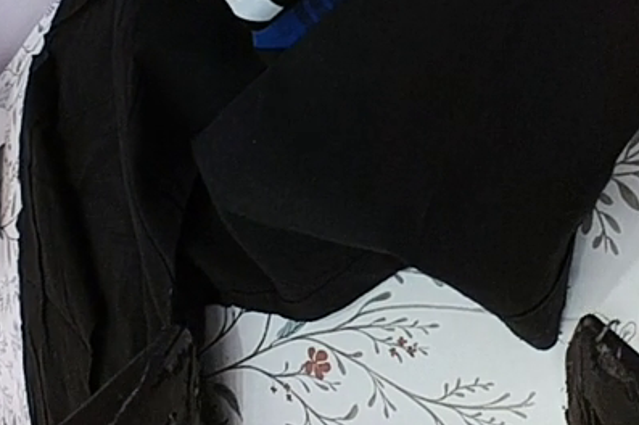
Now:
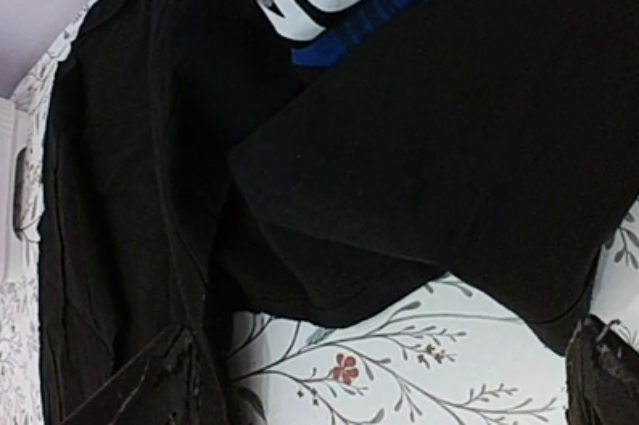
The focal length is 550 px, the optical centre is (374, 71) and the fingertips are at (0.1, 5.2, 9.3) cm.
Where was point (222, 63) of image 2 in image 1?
[184, 48]
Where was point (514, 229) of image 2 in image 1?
[475, 217]
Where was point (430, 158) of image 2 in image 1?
[386, 140]
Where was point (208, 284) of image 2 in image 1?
[175, 277]
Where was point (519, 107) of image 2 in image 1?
[479, 82]
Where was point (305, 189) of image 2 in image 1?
[260, 176]
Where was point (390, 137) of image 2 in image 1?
[345, 119]
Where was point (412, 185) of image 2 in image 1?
[367, 170]
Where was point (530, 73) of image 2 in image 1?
[490, 45]
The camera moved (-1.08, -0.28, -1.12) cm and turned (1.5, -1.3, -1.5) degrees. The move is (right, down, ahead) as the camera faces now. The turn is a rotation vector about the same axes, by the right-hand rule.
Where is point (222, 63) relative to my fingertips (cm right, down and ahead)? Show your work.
Match in image 1: (184, 48)
Lens distortion: too large to triangulate
Estimated depth: about 28.9 cm
Right of the camera: about -8.2 cm
Down from the camera: about -0.4 cm
From the fingertips = (right, down, depth) - fingertips = (-8.2, -0.4, 28.9) - (0.1, 5.2, 9.3) = (-8.3, -5.6, 19.6) cm
Would closing now pinch that exact spot? no
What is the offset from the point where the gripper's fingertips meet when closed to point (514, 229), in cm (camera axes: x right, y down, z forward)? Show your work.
Match in image 1: (475, 217)
Lens distortion: too large to triangulate
Estimated depth: about 14.0 cm
Right of the camera: about 3.7 cm
Down from the camera: about 4.3 cm
From the fingertips = (right, down, depth) - fingertips = (3.7, 4.3, 14.0) - (0.1, 5.2, 9.3) = (3.6, -0.9, 4.7) cm
Would closing now pinch that exact spot? no
